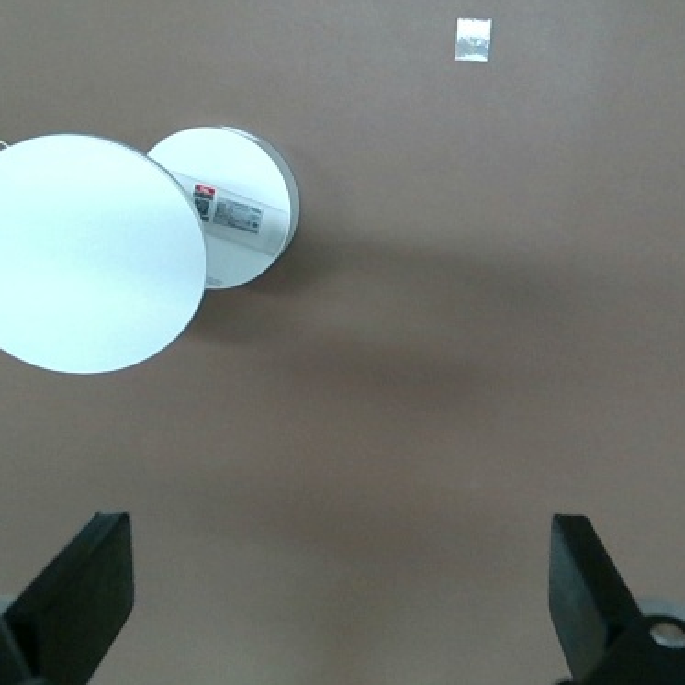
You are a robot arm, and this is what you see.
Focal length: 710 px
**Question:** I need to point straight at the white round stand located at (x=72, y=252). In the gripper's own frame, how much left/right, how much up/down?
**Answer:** Left 13.7 centimeters, up 5.2 centimeters

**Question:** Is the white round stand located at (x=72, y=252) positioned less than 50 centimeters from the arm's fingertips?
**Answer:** Yes

